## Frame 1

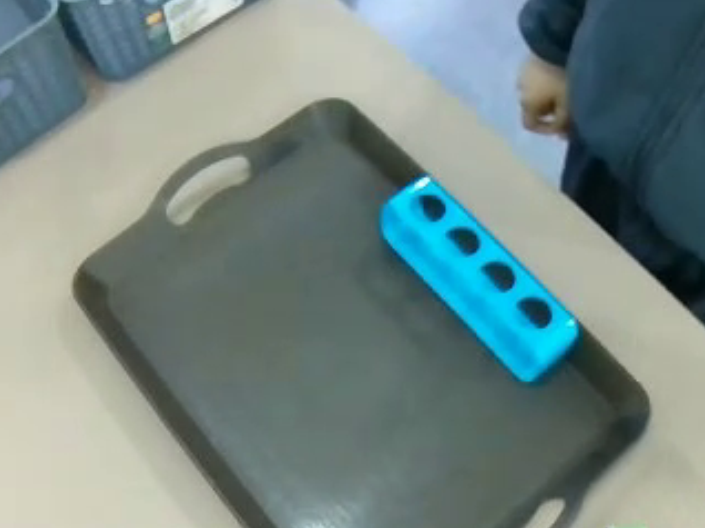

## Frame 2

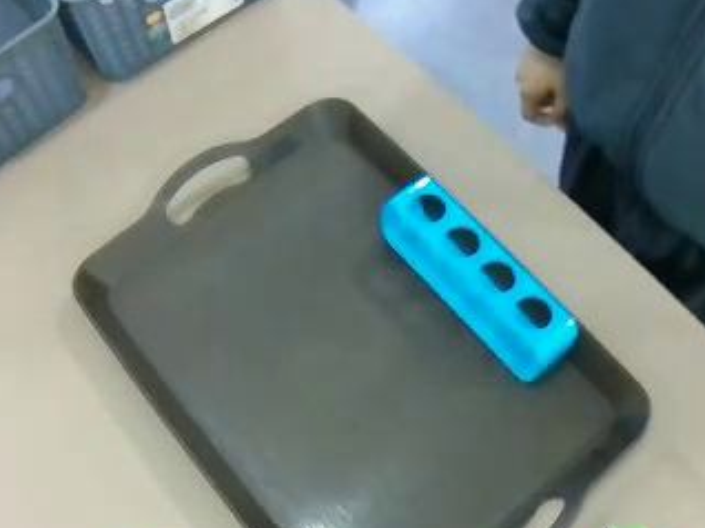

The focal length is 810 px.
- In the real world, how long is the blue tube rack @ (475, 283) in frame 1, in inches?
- about 6.8 inches
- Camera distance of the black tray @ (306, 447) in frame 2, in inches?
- about 23.2 inches
